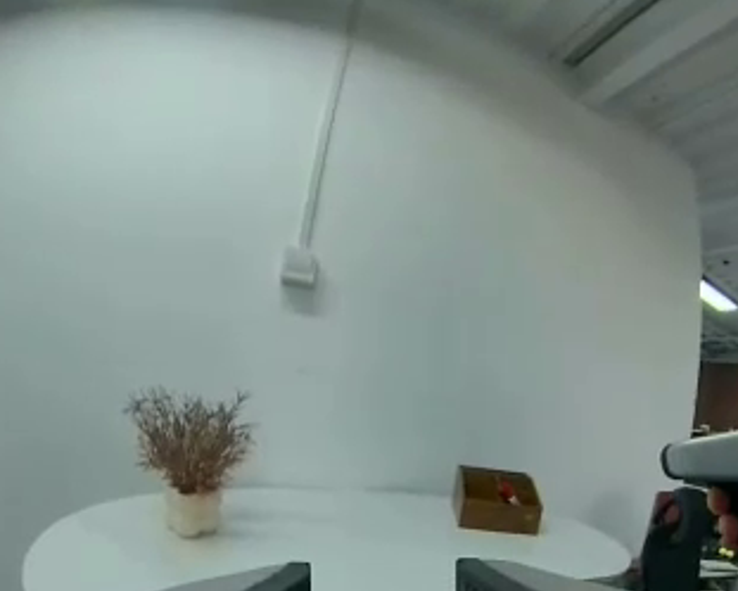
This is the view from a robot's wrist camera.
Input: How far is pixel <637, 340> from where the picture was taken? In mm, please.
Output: 1290 mm or so.
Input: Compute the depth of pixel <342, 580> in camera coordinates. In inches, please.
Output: Pixel <342, 580> sits about 17.2 in away.
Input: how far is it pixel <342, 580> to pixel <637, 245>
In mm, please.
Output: About 1690 mm, straight-line.
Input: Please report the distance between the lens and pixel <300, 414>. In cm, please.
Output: The camera is 91.0 cm from pixel <300, 414>.
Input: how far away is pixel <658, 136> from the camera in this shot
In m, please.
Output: About 1.623 m.
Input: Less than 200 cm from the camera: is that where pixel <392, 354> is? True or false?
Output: True
